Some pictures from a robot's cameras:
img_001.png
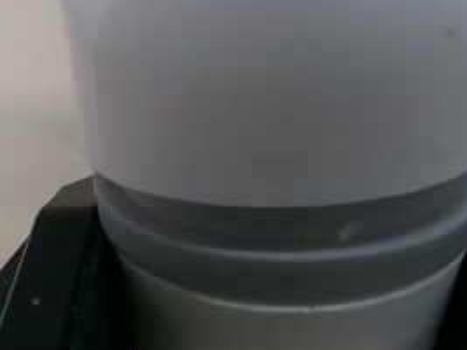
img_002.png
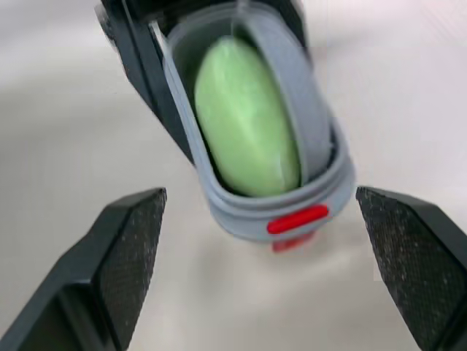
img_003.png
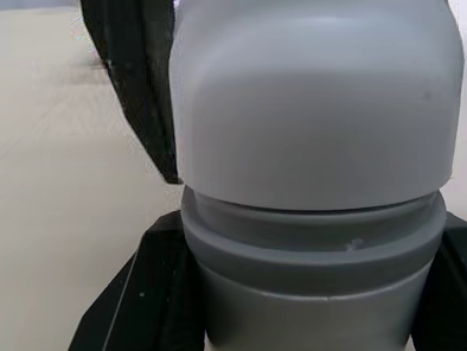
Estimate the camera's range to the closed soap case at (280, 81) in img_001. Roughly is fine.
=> about 0.06 m
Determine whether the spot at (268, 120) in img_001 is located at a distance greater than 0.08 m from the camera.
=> no
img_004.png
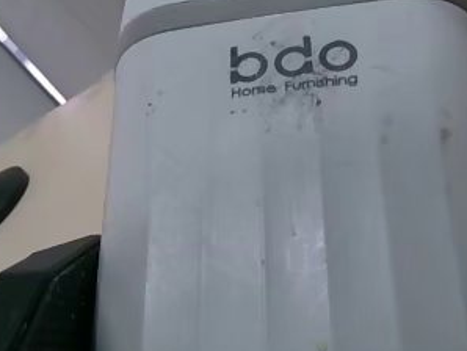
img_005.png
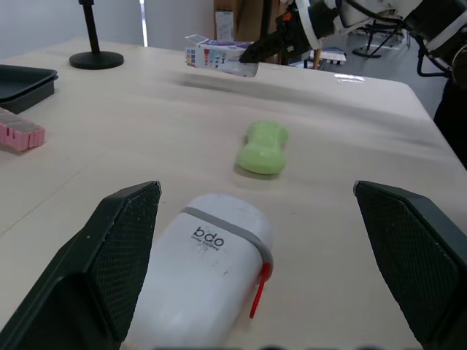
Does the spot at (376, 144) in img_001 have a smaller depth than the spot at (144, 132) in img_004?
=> yes
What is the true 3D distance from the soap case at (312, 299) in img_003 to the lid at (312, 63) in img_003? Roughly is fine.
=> about 0.03 m
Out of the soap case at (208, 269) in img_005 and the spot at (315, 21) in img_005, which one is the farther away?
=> the spot at (315, 21) in img_005
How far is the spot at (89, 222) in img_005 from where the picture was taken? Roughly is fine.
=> about 0.07 m
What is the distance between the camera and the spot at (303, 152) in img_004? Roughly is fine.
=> about 0.08 m
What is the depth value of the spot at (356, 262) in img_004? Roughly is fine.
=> about 0.07 m
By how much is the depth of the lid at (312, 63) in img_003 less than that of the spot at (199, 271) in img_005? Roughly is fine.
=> 0.11 m
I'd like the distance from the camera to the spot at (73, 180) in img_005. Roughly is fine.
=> about 0.30 m
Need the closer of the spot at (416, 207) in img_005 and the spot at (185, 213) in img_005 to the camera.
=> the spot at (416, 207) in img_005
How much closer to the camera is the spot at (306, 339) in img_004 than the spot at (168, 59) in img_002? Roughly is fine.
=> 0.03 m
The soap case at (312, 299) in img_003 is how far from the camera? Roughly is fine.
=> about 0.06 m
